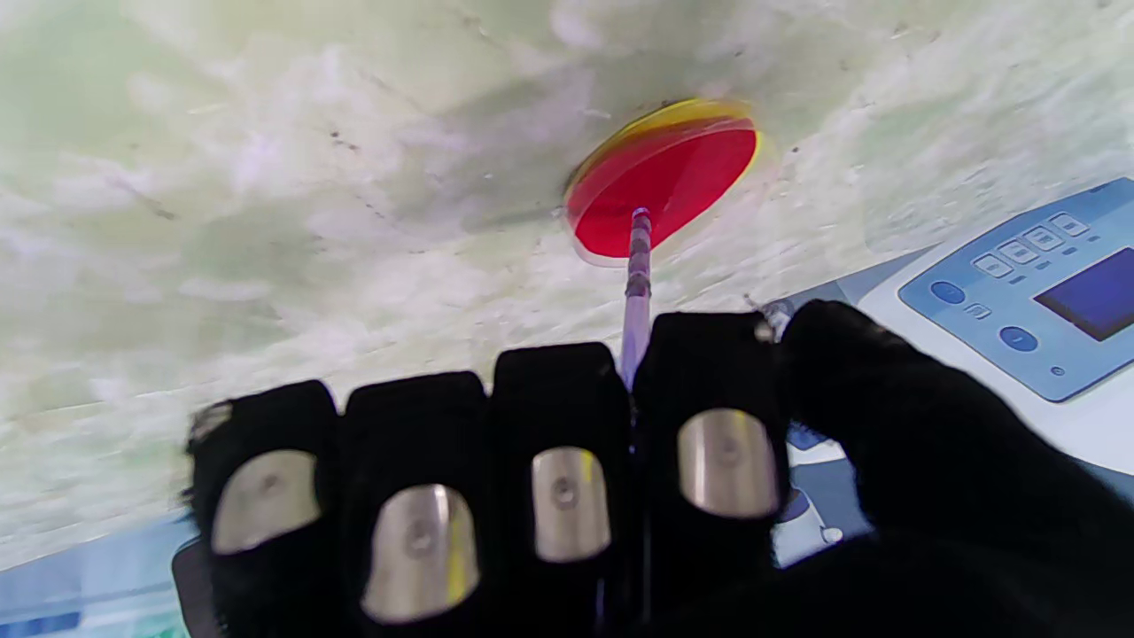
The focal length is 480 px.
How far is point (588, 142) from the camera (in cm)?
16.1
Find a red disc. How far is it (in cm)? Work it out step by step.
Position in the image: (675, 169)
Edges: (576, 237), (750, 121)
Apparent span = sqrt((750 - 576)^2 + (237 - 121)^2) = 209 px
Physical span: about 7.6 cm
Distance from the camera = focal length * physical span / apparent span = 480 * 7.6 / 209 = 17.5 cm
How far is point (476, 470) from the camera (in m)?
0.065
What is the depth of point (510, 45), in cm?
11.9
